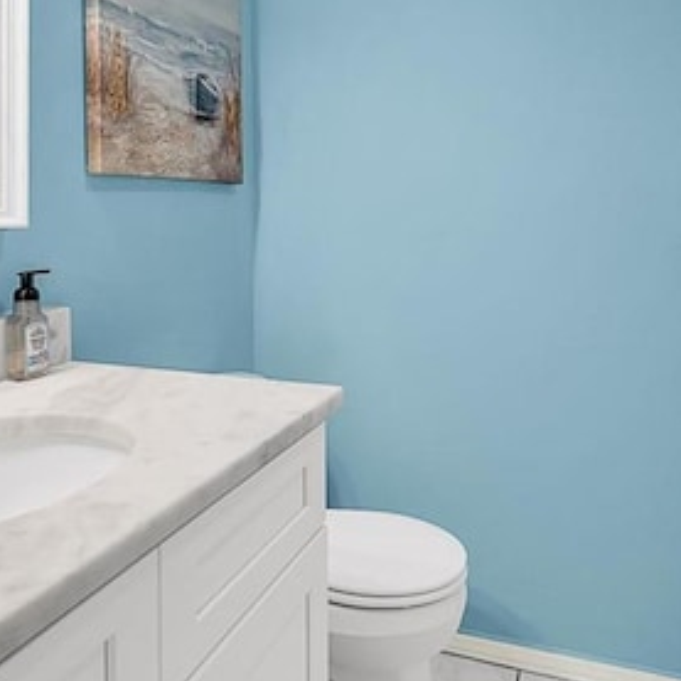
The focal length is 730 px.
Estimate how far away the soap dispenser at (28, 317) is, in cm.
120.3
